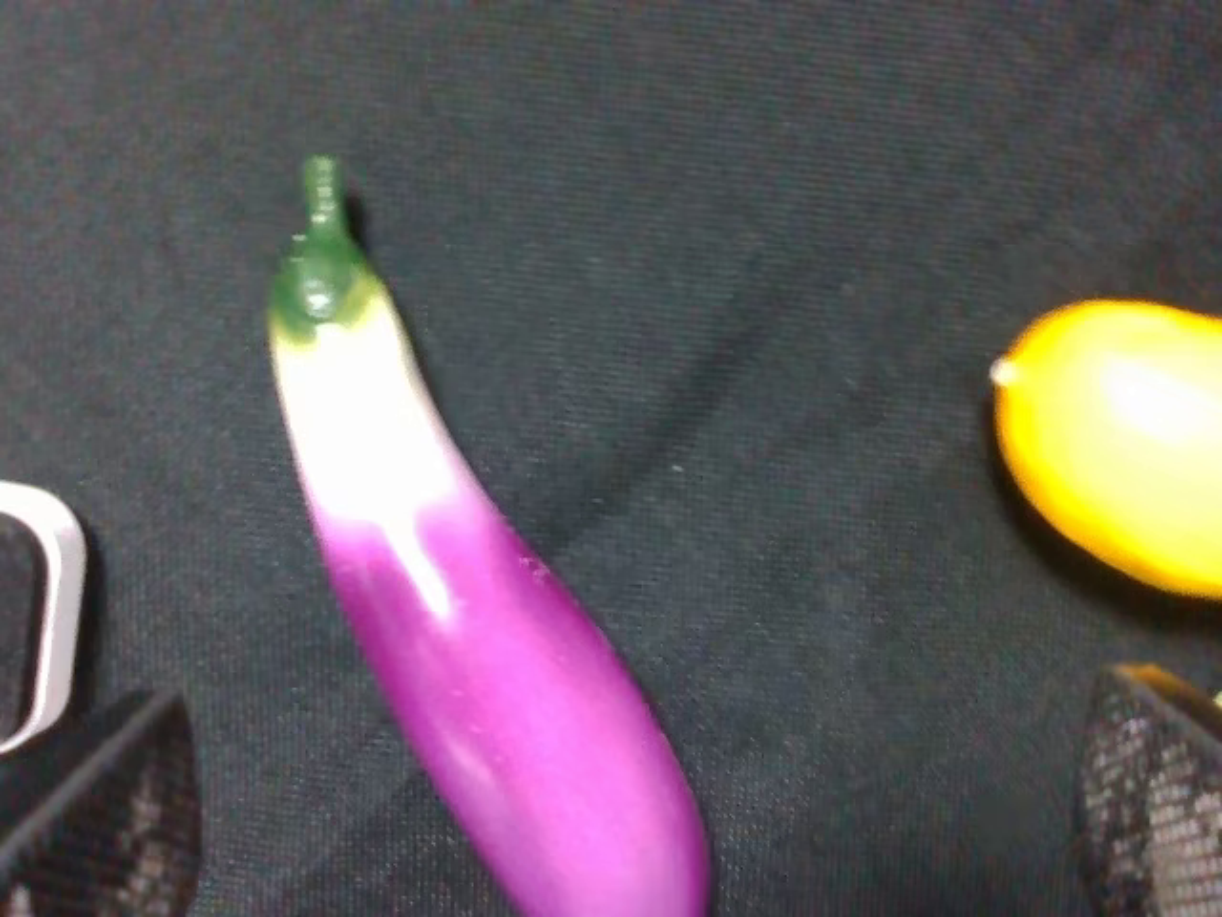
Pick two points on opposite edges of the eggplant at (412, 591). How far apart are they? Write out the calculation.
Actual span ≈ 3.9 cm
Opposite edges: (353, 625), (513, 533)
Apparent span = √((513 - 353)² + (625 - 533)²) = 185 px
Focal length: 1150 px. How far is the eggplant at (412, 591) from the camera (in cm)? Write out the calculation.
Depth = focal length · actual span / apparent span = 1150 · 3.9 / 185 = 24.2 cm
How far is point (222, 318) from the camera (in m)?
0.270
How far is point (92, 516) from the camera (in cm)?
27.3
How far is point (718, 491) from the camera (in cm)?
28.2
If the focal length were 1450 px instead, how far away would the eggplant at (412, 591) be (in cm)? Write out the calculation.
Depth = focal length · actual span / apparent span = 1450 · 3.9 / 185 = 30.6 cm
